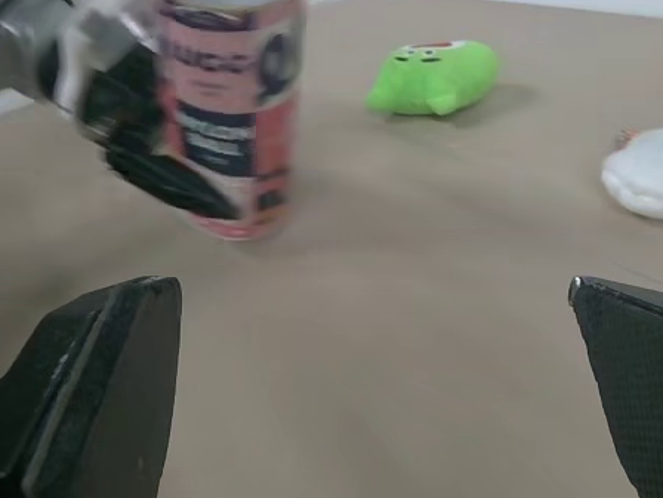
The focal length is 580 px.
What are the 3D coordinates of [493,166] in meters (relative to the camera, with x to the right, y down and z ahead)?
(0.104, -0.053, 0.375)

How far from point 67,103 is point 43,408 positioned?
0.286m

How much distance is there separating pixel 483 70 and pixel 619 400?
0.381 metres

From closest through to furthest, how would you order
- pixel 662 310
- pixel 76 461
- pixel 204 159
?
pixel 76 461 → pixel 662 310 → pixel 204 159

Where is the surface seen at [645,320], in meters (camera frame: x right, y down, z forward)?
(0.043, 0.010, 0.080)

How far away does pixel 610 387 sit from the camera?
0.296 ft

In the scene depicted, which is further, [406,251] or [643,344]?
[406,251]

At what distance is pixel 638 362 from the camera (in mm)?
82

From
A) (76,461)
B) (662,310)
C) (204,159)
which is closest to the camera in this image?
(76,461)

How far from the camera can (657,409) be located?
0.077 m

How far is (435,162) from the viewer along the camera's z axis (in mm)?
391

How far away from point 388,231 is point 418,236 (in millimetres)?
18

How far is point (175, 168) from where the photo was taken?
0.982ft

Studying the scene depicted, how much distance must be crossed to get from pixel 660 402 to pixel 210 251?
0.950ft

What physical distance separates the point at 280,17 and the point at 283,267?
13.2 cm

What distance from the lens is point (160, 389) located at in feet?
0.275

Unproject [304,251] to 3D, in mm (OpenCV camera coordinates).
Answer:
(-16, 1, 328)

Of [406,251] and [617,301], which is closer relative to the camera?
[617,301]

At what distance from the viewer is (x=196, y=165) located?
0.293 m

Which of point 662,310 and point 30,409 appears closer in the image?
point 30,409

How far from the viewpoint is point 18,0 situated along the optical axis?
0.312 meters

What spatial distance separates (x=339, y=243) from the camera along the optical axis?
32.8cm

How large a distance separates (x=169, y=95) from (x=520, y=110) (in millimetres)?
273
